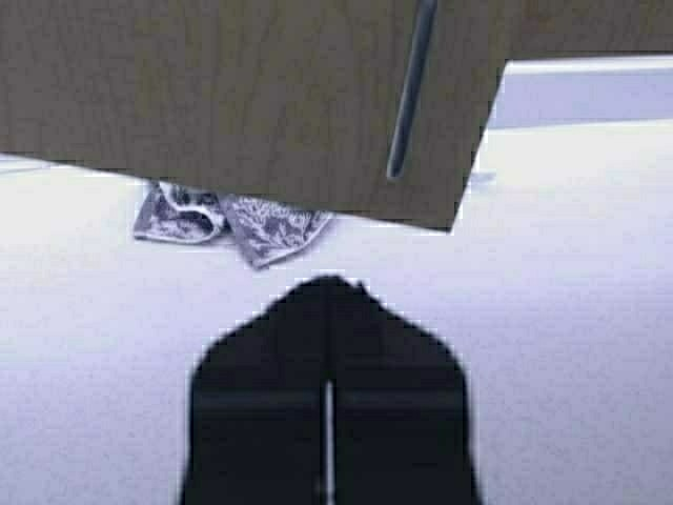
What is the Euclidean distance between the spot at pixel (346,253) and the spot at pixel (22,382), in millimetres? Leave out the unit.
336

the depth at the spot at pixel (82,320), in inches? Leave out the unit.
25.6

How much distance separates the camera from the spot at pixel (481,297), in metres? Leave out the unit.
0.725

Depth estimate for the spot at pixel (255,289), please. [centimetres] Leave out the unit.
69.9

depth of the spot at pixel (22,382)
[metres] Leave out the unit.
0.600

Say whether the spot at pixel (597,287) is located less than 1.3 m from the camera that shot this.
yes

